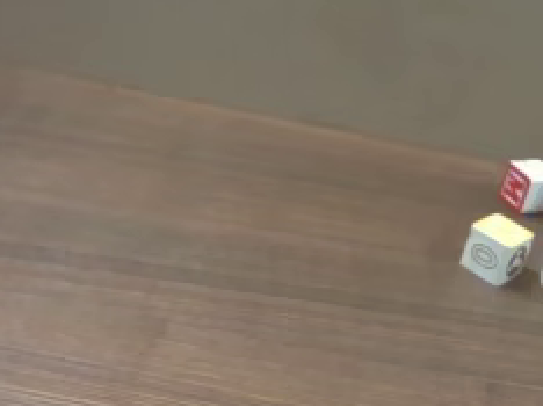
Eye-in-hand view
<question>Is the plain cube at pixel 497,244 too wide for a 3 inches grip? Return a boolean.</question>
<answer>False</answer>
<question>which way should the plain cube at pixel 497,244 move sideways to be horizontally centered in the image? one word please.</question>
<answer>left</answer>
